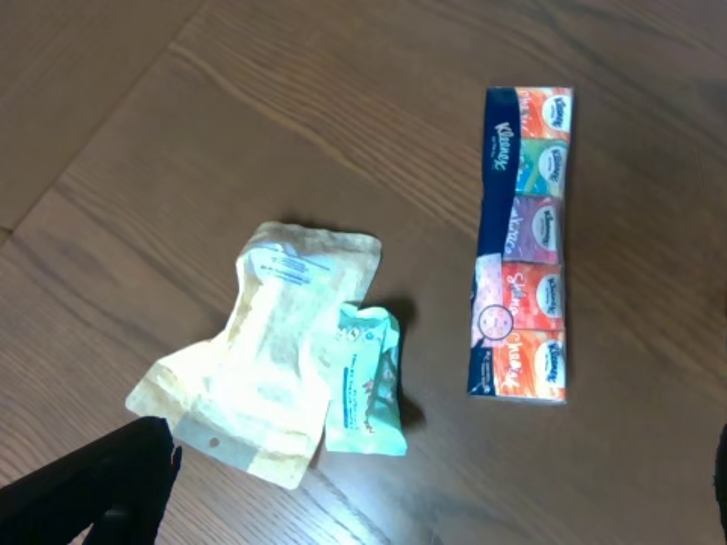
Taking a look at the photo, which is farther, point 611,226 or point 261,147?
point 261,147

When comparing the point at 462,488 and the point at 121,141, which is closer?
the point at 462,488

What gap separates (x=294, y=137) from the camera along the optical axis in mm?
513

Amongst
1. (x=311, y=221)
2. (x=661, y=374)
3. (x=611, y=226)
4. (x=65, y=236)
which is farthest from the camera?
(x=65, y=236)

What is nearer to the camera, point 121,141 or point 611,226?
point 611,226

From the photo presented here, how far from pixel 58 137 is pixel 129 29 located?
5.78 inches

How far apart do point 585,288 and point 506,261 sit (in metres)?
0.099

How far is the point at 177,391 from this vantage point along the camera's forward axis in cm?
42.8

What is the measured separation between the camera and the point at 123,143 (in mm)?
548

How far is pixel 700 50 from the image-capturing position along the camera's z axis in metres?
0.455

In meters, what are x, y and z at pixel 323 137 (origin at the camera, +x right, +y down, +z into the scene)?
(-0.040, -0.138, 0.507)

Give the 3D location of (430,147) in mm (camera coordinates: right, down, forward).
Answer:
(67, -124, 483)

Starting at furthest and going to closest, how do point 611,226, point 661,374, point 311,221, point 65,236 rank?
point 65,236 → point 311,221 → point 611,226 → point 661,374

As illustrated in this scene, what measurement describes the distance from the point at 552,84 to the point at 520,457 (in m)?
0.357

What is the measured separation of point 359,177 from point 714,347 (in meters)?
0.355

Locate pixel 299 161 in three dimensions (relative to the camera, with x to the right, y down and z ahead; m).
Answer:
(-0.064, -0.113, 0.505)

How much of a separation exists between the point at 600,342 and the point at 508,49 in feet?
1.010

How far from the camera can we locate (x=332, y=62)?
1.725 feet

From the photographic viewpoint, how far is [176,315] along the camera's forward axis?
492mm

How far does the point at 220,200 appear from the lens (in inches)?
20.14

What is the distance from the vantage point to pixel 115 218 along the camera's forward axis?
52.9 cm

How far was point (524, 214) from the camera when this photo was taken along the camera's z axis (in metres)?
0.386

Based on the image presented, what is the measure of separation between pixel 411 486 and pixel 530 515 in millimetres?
101
